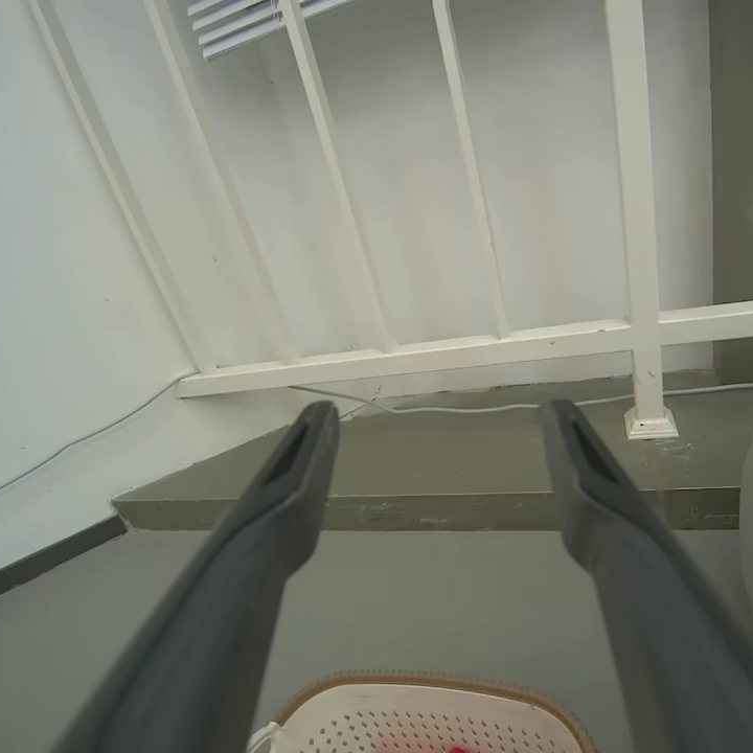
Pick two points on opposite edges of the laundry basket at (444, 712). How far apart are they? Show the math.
Physical size ~ 24.8 cm
Endpoints: (279, 712), (570, 712)
Size in the image = 570 - 279 = 291 px
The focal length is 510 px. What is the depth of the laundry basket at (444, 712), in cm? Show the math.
Distance = focal length * physical size / size in the image = 510 * 24.8 / 291 = 43.5 cm
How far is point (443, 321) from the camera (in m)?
1.043
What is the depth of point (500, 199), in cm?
90.7
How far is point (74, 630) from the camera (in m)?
0.799
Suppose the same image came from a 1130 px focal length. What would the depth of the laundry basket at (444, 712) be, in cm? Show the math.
Distance = focal length * physical size / size in the image = 1130 * 24.8 / 291 = 96.3 cm
